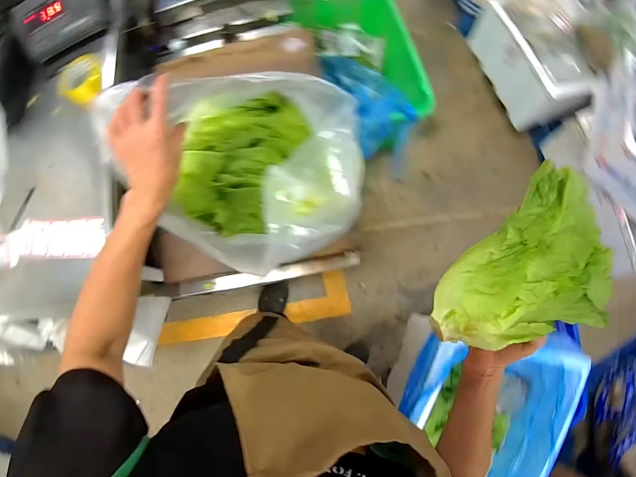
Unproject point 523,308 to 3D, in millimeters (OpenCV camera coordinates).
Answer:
(202, 69, 306)

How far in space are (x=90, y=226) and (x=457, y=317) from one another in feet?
2.039

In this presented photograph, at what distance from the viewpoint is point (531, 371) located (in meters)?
0.836

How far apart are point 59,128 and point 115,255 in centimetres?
51.2

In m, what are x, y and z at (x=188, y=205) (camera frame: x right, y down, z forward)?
(-0.265, -0.067, 0.700)

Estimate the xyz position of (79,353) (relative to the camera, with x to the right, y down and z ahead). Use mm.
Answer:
(-242, 124, 296)

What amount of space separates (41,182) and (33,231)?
0.120 m

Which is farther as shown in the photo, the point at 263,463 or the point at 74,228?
the point at 74,228

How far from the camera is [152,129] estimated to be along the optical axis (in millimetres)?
368

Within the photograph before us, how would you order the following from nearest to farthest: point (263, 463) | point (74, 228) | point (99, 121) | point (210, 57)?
point (263, 463) → point (99, 121) → point (74, 228) → point (210, 57)

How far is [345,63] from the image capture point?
140.4 centimetres

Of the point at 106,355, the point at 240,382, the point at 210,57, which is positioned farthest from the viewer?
the point at 210,57

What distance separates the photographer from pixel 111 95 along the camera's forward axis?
0.371 meters

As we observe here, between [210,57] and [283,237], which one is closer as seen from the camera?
[283,237]

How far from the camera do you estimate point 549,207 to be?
297 mm

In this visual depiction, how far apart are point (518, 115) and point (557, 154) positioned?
0.223m

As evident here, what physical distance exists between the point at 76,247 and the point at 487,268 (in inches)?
26.33

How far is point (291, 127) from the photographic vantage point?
59.9cm

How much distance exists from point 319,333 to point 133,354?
691mm

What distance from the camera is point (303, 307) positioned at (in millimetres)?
1346

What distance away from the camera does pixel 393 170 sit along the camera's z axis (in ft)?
4.378

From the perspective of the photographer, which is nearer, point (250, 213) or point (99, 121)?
point (99, 121)

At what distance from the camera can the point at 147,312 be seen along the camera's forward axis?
92.8 centimetres
